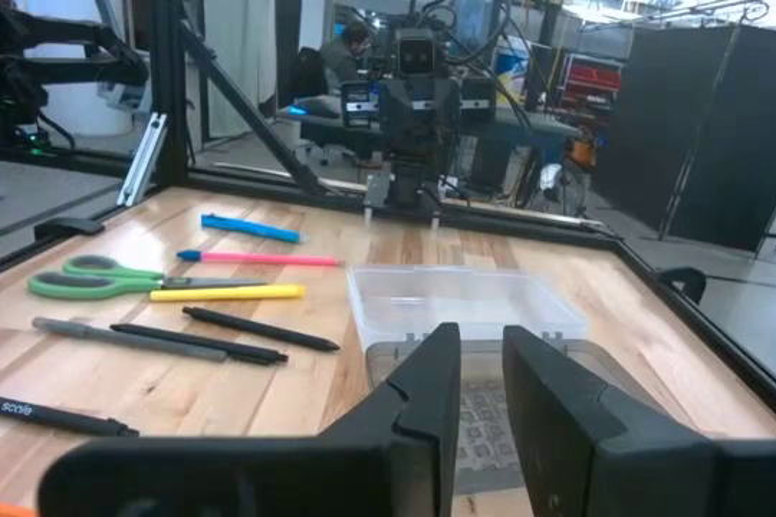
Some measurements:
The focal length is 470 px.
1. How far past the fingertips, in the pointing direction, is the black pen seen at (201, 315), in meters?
0.269
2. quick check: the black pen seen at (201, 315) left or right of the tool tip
left
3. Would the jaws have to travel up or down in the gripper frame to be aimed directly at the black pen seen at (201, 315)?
down
